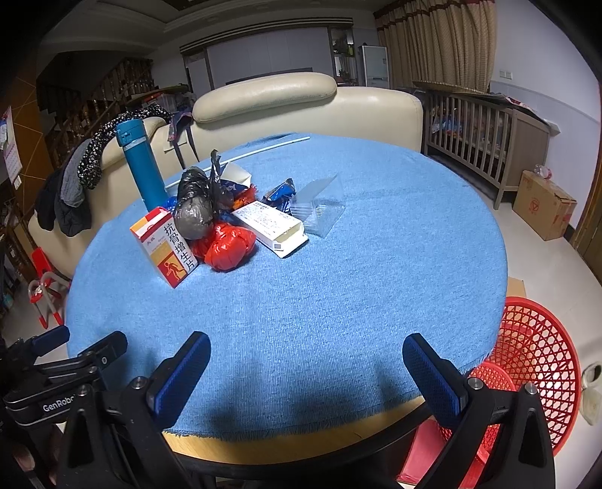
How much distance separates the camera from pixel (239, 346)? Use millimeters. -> 185 mm
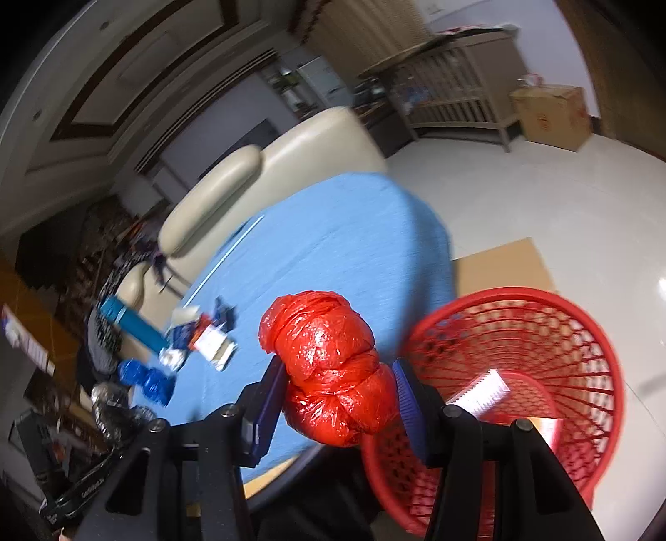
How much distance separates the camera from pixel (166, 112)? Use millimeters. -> 2761 mm
